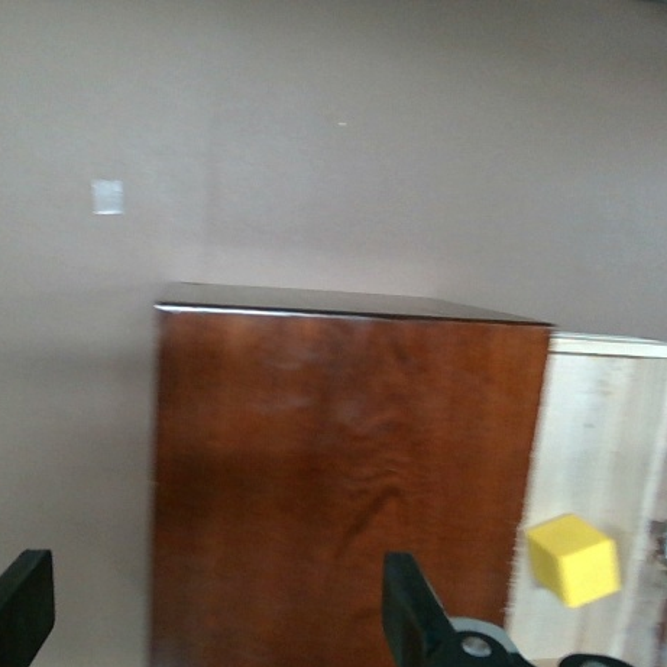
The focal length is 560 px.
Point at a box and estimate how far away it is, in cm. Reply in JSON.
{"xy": [337, 478], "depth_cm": 36.3}
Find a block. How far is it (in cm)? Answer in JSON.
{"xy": [575, 559], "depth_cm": 45.6}
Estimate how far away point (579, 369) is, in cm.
47.7
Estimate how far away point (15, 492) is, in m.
0.552
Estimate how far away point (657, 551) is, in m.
0.465
